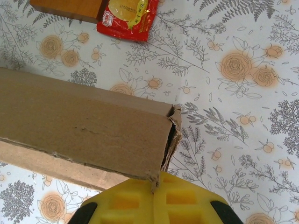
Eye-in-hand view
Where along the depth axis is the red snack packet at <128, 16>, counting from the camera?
The distance between the lens and the red snack packet at <128, 16> is 269 mm.

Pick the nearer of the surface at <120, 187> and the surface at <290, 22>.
For the surface at <120, 187> versus the surface at <290, 22>, closer to the camera is the surface at <120, 187>.

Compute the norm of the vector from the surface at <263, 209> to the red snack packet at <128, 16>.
The segment joining the surface at <263, 209> and the red snack packet at <128, 16> has a length of 326 mm.

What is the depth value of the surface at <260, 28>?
Relative to the camera, the surface at <260, 28> sits at a depth of 260 mm.

